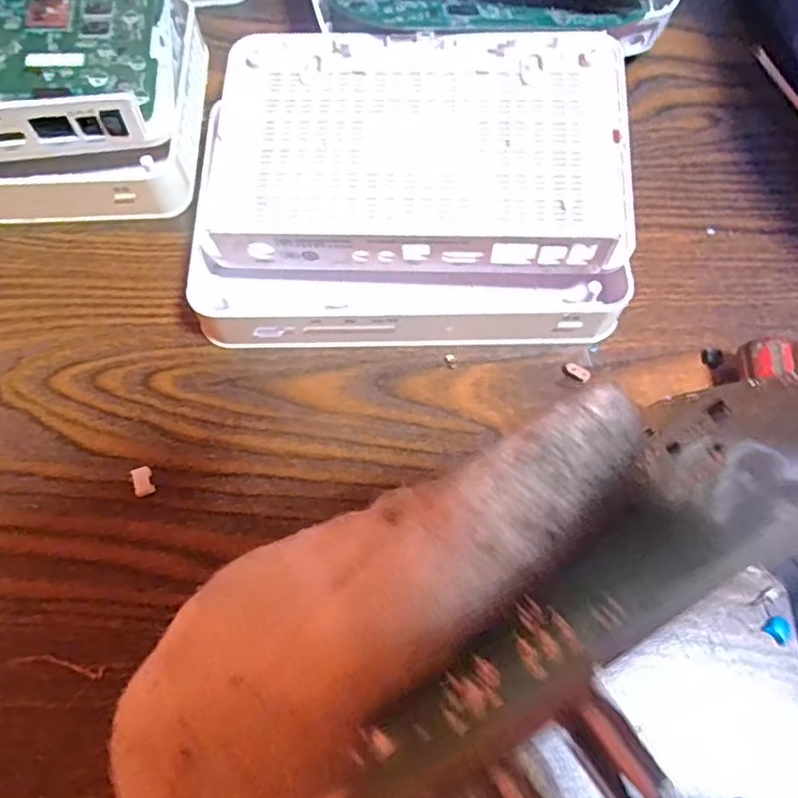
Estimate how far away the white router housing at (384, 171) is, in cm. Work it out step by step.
Opposite edges: (198, 190), (633, 190)
Actual size ≈ 19.2 cm
Size in the image = 633 - 198 = 435 px
Focal length ≈ 650 px
Distance = focal length * actual size / size in the image = 650 * 19.2 / 435 = 28.7 cm
